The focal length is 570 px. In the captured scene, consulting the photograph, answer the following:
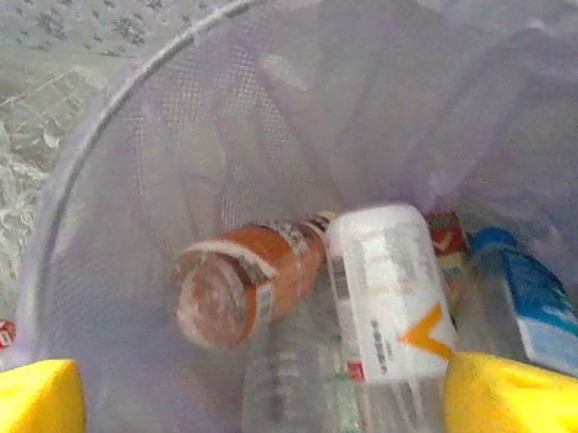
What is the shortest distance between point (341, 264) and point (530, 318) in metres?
0.108

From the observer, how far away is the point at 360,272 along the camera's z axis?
35.1 cm

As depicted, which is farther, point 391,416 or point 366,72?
point 391,416

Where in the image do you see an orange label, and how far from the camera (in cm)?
(248, 277), 29.8 cm

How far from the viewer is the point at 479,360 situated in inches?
3.51

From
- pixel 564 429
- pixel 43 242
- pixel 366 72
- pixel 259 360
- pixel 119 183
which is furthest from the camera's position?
pixel 259 360

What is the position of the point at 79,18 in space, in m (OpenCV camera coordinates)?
(-0.237, -0.225, 0.619)

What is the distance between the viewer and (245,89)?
0.286 metres

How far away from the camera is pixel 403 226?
0.355 m

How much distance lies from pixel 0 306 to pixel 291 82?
1.407 ft

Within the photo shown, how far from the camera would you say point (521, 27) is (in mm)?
221

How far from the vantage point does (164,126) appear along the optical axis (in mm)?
268

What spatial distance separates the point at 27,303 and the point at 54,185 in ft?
0.175

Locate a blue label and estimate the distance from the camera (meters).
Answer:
(534, 306), 0.314 meters

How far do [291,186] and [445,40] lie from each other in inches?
5.44

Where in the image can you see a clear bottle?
[293, 400]

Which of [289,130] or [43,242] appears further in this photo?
[289,130]

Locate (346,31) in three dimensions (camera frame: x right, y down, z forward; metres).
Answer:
(0.027, -0.087, 0.265)

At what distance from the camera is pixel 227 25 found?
0.263 meters

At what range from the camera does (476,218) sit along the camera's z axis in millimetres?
388
